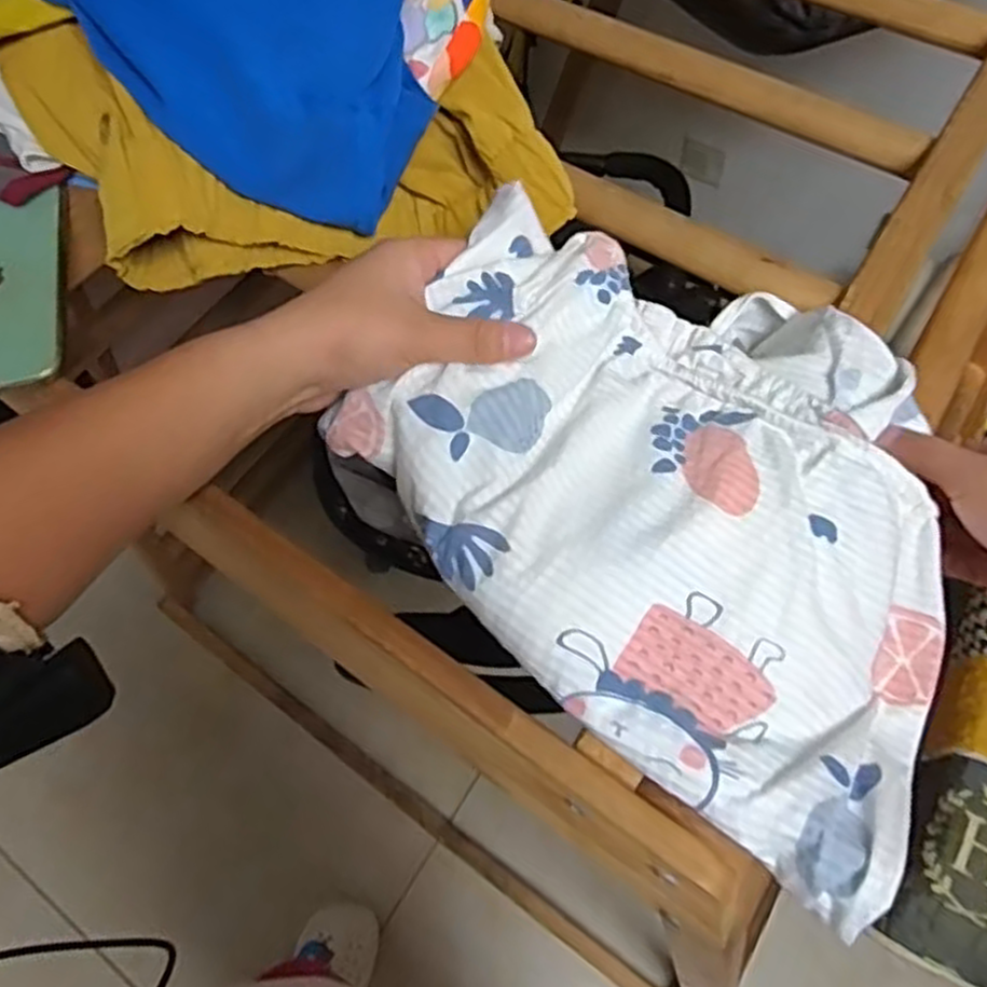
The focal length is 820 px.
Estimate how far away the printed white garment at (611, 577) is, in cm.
36.5
